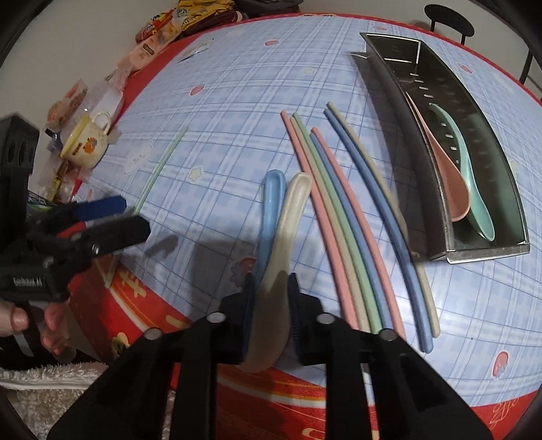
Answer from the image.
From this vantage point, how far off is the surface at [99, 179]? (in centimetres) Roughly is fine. I'd estimate 28 cm.
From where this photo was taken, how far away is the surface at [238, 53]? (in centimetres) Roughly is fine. Depth: 29 cm.
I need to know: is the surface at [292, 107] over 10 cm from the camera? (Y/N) Y
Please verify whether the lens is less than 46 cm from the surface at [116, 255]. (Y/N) Y
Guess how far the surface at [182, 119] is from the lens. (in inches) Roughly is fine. Around 10 in.
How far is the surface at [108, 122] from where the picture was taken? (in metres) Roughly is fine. Approximately 0.29 m.
